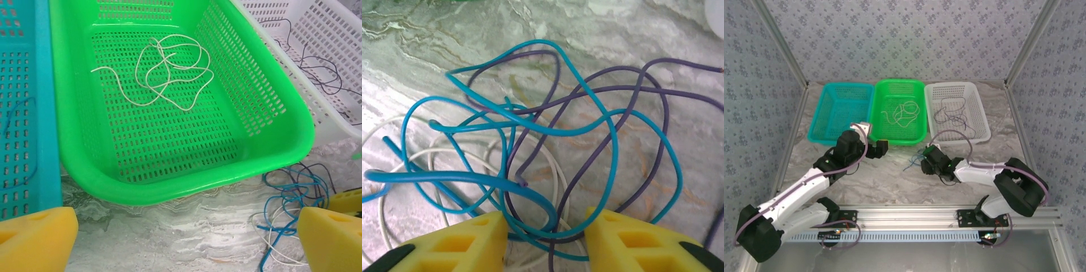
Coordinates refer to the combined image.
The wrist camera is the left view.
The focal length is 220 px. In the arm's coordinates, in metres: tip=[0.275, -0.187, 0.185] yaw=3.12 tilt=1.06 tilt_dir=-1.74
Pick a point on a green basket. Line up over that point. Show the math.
Green basket: pixel (169, 190)
Where the gripper would land: (147, 258)
Error right in the image ~ 0.004 m
Error up in the image ~ 0.040 m
Image right, in the arm's axes = (cos(yaw), sin(yaw)) = (cos(3.12), sin(3.12)) = (-1.000, 0.022)
Image up, in the arm's axes = (-sin(yaw), cos(yaw)) = (-0.022, -1.000)
Move = error right * image right + error up * image up = 0.004 * (-1.000, 0.022) + 0.040 * (-0.022, -1.000) = (-0.005, -0.040) m
Target = tip + move = (0.275, -0.187) + (-0.005, -0.040) = (0.270, -0.227) m
Distance to move = sqrt((-0.005)**2 + (-0.040)**2) = 0.040 m
Lined up before the move (within 0.02 m)? 0.040 >= 0.02, so no
